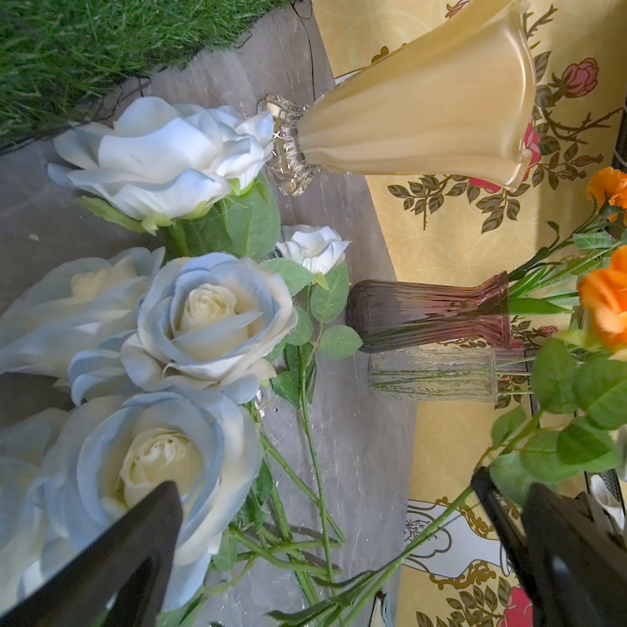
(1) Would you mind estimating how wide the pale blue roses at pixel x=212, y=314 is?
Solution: A gripper closing on the pale blue roses at pixel x=212, y=314 needs an opening of about 6.0 cm.
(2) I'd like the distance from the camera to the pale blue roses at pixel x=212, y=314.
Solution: From where the picture was taken, the pale blue roses at pixel x=212, y=314 is about 16.7 cm away.
